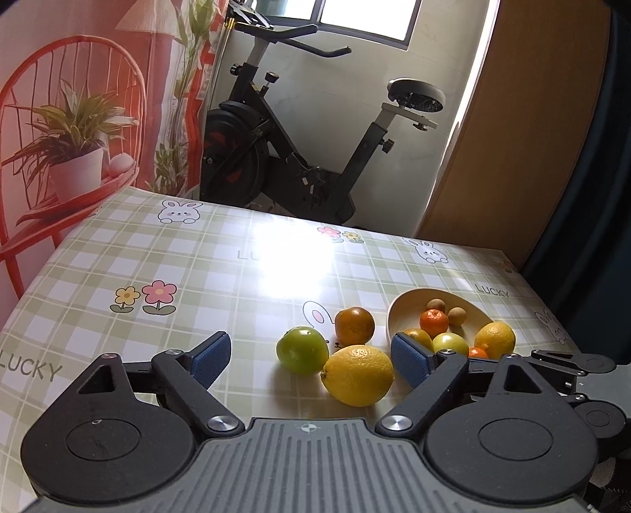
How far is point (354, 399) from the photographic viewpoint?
0.227m

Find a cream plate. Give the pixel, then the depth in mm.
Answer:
[410,302], 365 mm

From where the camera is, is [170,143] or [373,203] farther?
[373,203]

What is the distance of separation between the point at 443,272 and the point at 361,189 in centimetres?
98.4

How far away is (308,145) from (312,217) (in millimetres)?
417

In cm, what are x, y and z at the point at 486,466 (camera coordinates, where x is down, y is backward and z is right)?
(3.7, -3.8, 3.3)

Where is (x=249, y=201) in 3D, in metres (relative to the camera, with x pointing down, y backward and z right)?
(-0.288, -1.277, -0.263)

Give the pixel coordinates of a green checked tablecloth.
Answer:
(158, 253)

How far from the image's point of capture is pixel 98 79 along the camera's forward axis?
37.9 centimetres

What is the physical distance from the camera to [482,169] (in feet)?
1.913

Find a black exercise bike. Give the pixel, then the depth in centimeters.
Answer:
[300,158], 92.4 centimeters

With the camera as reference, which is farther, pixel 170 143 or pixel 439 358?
pixel 170 143

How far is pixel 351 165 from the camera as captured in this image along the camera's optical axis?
3.341 ft

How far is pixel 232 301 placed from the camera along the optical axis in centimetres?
32.4

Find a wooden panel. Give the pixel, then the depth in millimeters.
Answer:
(513, 138), 513 millimeters

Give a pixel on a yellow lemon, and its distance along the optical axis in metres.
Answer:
(358,375), 0.227 metres

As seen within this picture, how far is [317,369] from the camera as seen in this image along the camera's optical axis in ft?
0.837

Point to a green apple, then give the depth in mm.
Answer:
(302, 349), 249 mm

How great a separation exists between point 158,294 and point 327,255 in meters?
0.248

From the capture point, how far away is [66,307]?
243mm

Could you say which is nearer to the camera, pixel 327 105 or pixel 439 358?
pixel 439 358

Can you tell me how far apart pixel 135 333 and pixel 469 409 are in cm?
29.0

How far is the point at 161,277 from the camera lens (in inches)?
12.73
